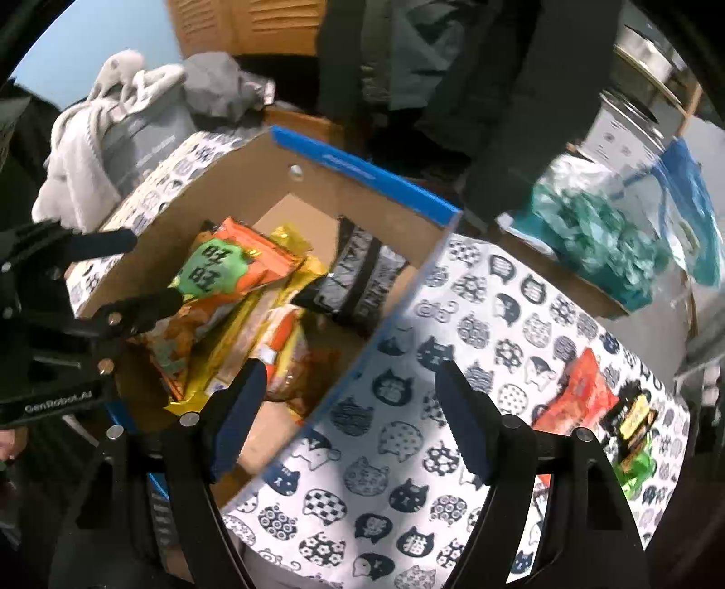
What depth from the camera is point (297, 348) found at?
200 mm

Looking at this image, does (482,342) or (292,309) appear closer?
(292,309)

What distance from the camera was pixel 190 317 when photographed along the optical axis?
0.610 ft

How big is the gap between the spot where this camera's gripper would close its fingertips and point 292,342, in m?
0.083

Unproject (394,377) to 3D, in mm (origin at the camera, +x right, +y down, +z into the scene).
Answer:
(40, 78, 249)

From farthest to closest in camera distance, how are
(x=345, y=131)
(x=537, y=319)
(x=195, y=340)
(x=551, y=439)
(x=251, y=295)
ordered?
(x=345, y=131) > (x=537, y=319) > (x=251, y=295) > (x=195, y=340) > (x=551, y=439)

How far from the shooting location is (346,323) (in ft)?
0.822

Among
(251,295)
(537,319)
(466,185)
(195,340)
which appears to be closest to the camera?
(195,340)

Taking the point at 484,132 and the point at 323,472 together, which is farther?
the point at 484,132

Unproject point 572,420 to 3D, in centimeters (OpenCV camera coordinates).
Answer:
(23.0, 13.3, 20.0)

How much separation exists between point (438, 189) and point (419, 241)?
501 mm

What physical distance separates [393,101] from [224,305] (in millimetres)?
468

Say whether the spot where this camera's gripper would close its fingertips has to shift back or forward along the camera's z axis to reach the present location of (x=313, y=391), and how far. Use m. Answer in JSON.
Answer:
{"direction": "forward", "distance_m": 0.079}

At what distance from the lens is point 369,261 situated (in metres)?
0.260

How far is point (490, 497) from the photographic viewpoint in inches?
1.85

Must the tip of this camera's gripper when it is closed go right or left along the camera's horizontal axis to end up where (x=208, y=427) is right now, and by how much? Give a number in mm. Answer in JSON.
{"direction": "left", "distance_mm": 44}

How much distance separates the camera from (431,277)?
11.73 inches

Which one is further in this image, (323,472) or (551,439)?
(323,472)

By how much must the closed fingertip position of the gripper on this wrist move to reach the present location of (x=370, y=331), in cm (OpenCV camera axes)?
(1.7, 0.0, 12.9)

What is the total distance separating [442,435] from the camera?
22.9 centimetres

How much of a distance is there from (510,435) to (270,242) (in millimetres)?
212

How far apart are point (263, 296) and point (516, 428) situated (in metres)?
0.226

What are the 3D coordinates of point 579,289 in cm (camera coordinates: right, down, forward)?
(41.4, -0.7, 38.3)

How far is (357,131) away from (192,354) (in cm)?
71.8

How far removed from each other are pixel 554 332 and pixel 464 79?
0.431 m

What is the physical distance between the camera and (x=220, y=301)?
0.670 ft

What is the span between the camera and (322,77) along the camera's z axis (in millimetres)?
457
